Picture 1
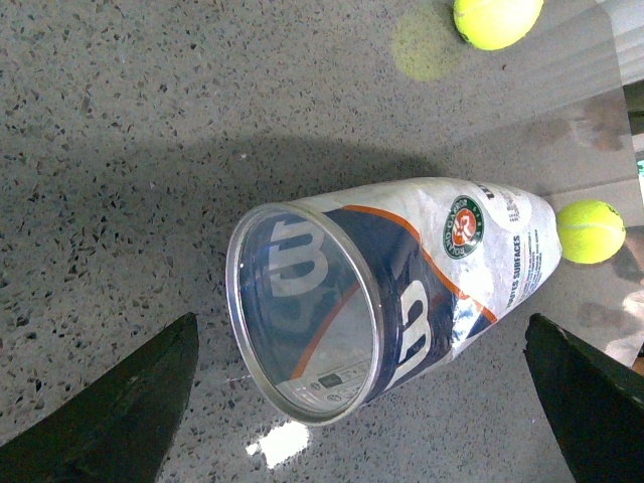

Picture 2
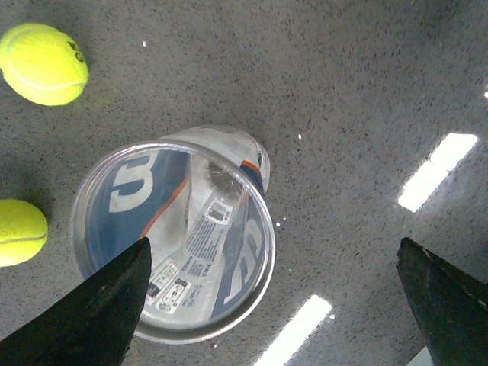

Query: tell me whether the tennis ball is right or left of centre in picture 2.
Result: left
